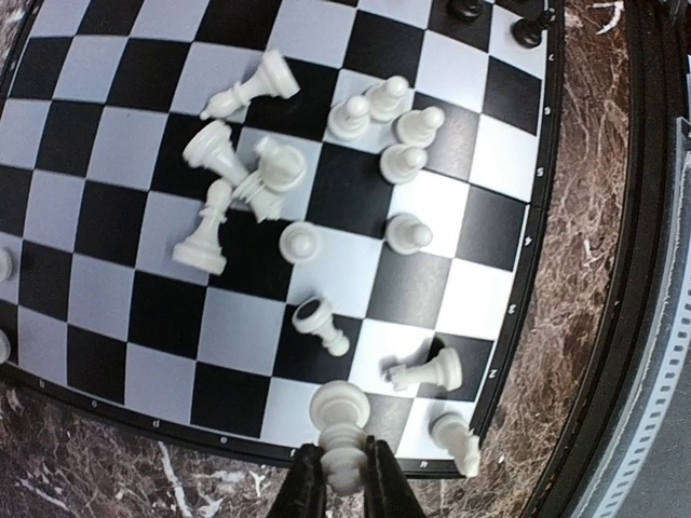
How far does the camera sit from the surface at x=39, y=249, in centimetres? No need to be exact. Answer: The camera is separated from the surface at x=39, y=249 by 13 cm.
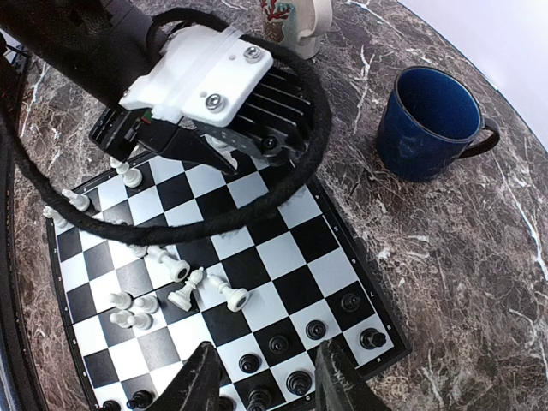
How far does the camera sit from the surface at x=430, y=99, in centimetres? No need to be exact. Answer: The camera is separated from the surface at x=430, y=99 by 25 cm.
